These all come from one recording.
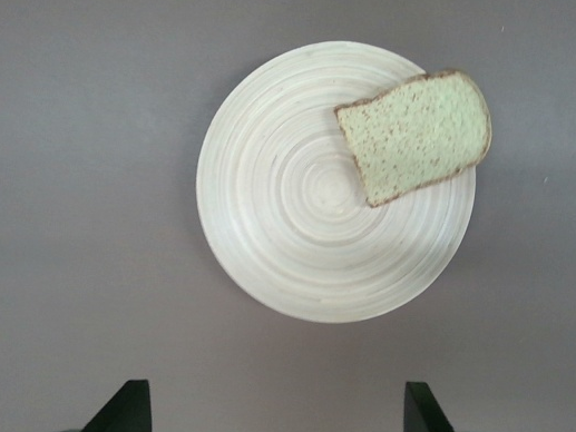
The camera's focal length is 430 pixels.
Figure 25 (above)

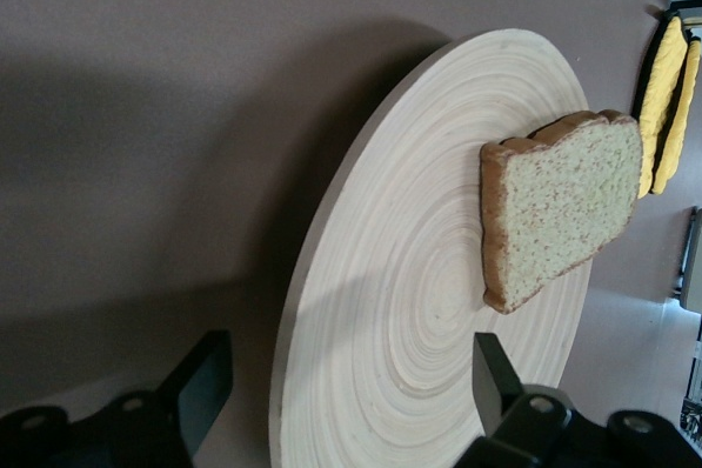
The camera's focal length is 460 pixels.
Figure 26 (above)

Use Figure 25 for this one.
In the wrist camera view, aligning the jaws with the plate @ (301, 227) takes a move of 0.6 cm to the right and 5.1 cm up.
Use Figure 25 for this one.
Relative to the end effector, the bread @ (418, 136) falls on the right.
